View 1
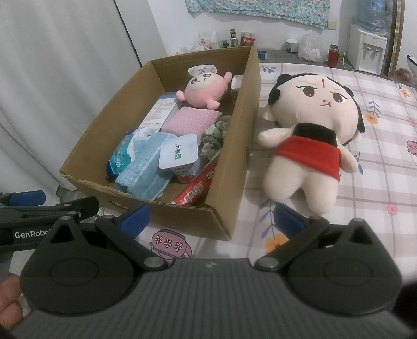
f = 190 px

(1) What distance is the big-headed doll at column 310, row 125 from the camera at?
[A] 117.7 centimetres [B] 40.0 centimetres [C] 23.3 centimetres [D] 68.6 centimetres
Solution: C
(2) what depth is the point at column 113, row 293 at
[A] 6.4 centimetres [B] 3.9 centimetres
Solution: B
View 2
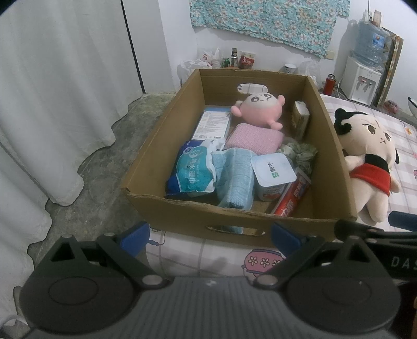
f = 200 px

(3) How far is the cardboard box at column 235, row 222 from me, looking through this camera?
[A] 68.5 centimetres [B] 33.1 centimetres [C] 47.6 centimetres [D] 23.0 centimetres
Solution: D
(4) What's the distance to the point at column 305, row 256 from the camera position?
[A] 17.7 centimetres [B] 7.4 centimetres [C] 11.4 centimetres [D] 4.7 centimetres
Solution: B
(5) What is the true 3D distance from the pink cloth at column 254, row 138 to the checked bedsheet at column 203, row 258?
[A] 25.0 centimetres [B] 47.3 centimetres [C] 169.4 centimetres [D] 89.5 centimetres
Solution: A
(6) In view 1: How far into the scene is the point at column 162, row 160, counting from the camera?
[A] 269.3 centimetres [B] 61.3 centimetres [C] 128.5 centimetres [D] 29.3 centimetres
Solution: D
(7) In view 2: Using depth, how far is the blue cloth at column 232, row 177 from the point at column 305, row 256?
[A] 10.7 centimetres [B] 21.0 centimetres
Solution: B
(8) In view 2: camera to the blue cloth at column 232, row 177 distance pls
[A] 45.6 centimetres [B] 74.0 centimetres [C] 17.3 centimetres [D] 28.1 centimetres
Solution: D
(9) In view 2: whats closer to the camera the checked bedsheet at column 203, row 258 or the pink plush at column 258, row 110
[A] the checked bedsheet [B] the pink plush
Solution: A
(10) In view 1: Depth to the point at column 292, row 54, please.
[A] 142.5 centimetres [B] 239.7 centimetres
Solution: A
